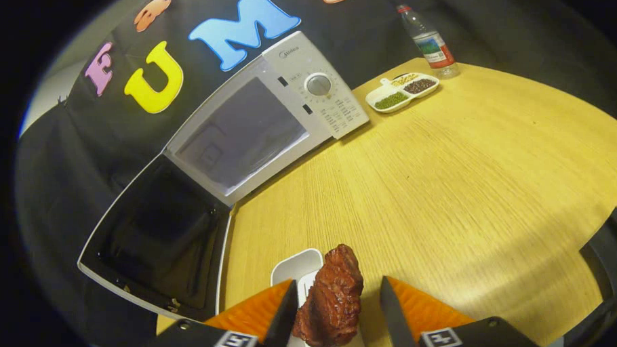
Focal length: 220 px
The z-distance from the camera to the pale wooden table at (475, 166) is 0.187 metres.
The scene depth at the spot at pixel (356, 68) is 0.709 metres.
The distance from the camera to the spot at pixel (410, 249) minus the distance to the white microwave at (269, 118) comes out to -0.245 metres.
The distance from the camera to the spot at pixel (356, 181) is 0.306 metres.
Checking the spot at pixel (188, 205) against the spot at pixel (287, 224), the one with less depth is the spot at pixel (287, 224).
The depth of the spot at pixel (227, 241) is 0.413 metres.
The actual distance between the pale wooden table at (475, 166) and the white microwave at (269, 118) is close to 0.360 metres.
